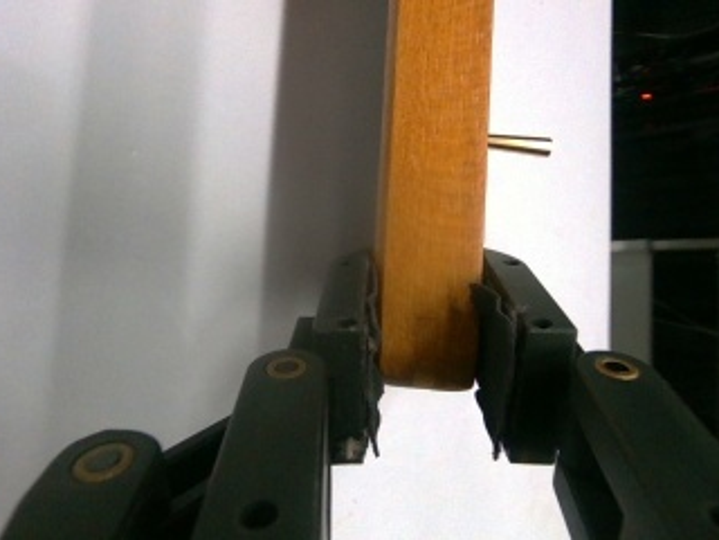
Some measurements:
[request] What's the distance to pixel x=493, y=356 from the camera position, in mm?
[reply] 86 mm
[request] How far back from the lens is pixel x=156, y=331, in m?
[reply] 0.136 m
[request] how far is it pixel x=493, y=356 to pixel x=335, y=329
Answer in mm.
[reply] 30 mm
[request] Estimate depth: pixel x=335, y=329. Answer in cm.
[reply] 7.6 cm
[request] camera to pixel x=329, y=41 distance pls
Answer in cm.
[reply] 18.4 cm
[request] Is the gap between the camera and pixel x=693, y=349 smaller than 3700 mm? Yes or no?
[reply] Yes
